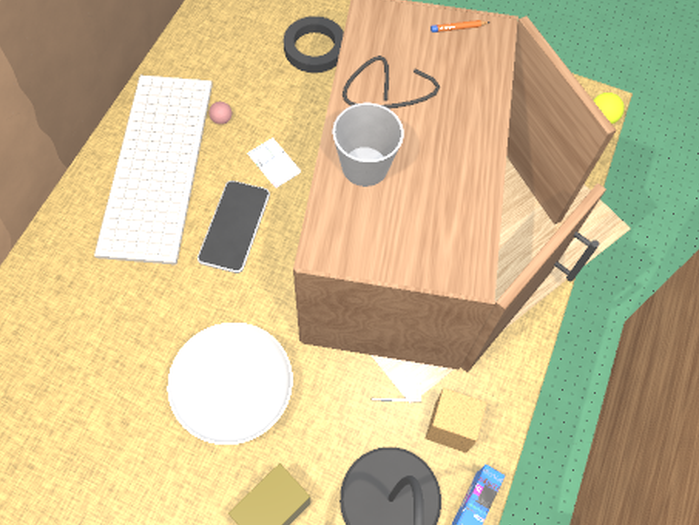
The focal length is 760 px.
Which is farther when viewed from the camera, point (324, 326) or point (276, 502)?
point (324, 326)

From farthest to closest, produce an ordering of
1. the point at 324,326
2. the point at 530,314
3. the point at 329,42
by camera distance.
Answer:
1. the point at 329,42
2. the point at 530,314
3. the point at 324,326

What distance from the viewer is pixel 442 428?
1035mm

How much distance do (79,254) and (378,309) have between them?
52.9 cm

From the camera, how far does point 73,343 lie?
3.801 ft

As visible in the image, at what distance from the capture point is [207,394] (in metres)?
1.128

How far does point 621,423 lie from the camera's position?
1.830 meters

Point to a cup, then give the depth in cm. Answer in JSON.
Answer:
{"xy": [368, 142], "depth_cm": 98.5}

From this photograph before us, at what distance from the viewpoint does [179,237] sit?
4.011ft

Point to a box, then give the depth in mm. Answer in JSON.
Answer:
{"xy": [455, 420], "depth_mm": 1040}

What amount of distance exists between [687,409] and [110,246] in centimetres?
107.7

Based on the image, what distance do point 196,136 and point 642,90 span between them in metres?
1.767

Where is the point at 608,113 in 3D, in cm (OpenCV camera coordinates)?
(44.7, -25.7, 130.8)

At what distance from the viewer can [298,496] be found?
1010 mm

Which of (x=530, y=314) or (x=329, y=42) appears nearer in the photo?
(x=530, y=314)

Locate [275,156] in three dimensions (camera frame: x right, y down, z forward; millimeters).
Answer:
(-127, -182, 1304)

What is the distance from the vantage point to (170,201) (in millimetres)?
1248

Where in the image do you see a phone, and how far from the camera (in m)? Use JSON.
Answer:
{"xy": [233, 227], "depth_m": 1.238}

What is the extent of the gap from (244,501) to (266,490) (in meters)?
0.031

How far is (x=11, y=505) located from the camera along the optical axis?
1.062 meters
